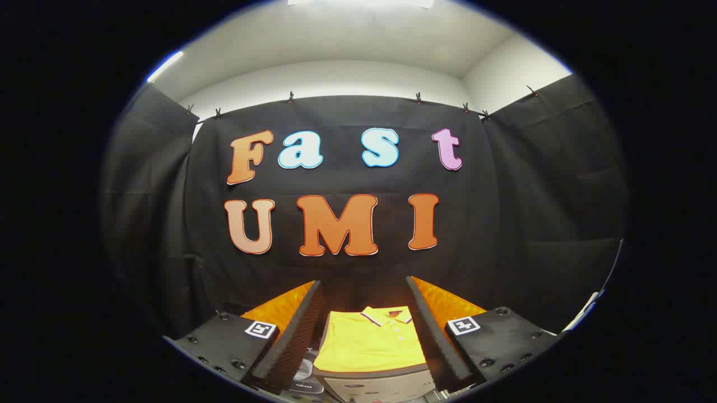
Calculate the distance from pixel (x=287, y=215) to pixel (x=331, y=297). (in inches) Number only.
20.8
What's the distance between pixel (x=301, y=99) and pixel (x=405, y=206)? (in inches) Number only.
40.5
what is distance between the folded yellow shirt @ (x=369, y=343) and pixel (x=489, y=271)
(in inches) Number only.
38.6
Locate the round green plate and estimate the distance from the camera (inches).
not in view
